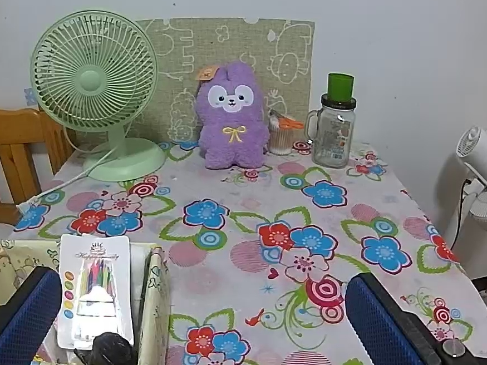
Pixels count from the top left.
Prompt: If you had to point to where the green desk fan is, would you point right or left of centre?
Response: Left

Prompt: With col = int(2 * x / width), which index would the green desk fan get, column 1 or column 0?
Response: Column 0

